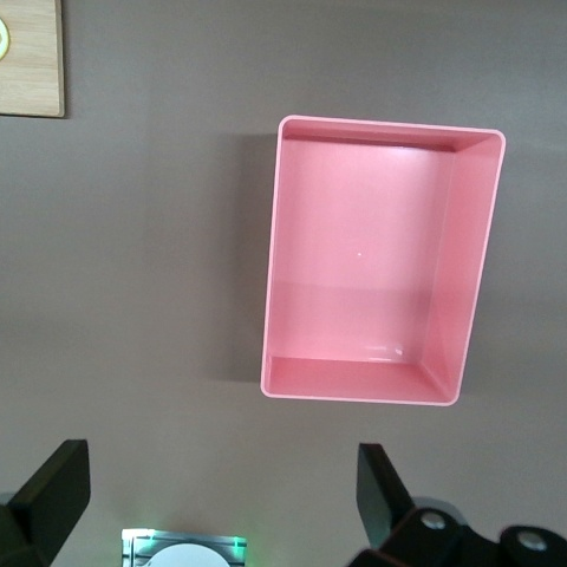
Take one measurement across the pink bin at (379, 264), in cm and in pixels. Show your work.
True span ≈ 25.5 cm
Opposite edges: (270, 255), (482, 270)
Span in the image = √((482 − 270)² + (270 − 255)²) = 213 px
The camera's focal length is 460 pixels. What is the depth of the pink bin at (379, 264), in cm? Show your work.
Depth = focal length × true span / span in the image = 460 × 25.5 / 213 = 55.1 cm
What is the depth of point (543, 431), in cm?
67.0
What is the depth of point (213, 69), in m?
0.549
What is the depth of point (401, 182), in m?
0.582
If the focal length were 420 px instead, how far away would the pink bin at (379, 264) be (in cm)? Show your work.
Depth = focal length × true span / span in the image = 420 × 25.5 / 213 = 50.3 cm
